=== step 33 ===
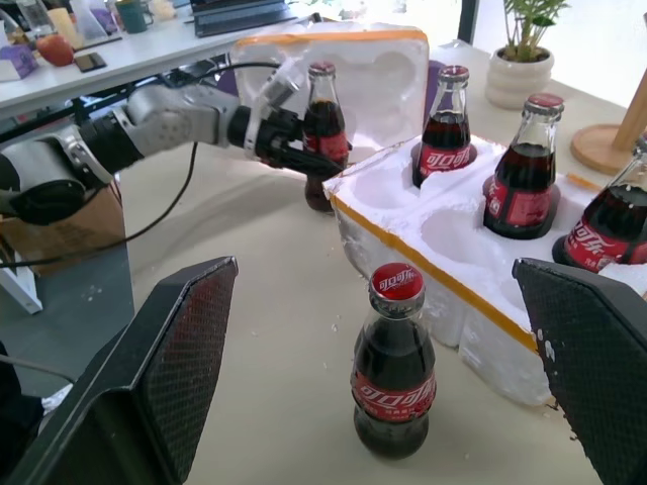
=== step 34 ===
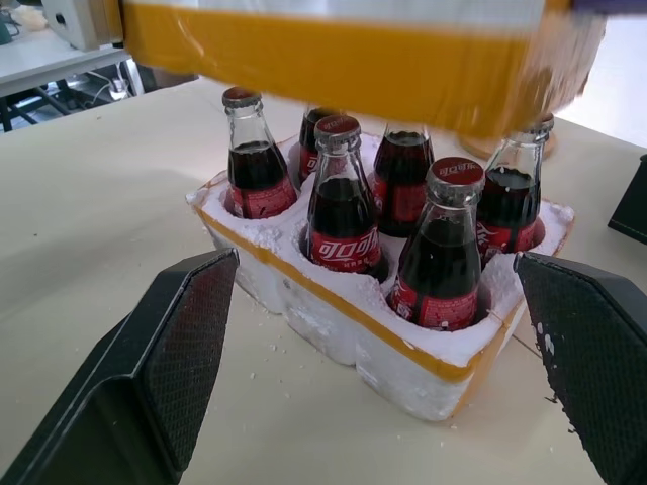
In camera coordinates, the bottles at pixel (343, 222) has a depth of 25.8 centimetres.
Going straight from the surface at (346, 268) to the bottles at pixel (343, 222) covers 3.3 centimetres.
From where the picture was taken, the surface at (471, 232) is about 21.3 centimetres away.
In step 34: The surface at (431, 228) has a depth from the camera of 21.4 centimetres.
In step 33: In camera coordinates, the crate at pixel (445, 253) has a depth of 33.6 centimetres.
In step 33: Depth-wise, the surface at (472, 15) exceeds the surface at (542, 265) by 99.0 centimetres.
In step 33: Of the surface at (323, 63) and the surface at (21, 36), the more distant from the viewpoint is the surface at (21, 36).
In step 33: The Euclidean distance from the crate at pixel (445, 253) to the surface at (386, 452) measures 16.3 centimetres.
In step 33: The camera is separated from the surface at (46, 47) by 123.6 centimetres.
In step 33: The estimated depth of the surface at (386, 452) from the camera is 28.9 centimetres.
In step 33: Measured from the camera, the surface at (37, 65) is 128.8 centimetres away.
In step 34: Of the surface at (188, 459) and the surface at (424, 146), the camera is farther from the surface at (424, 146).
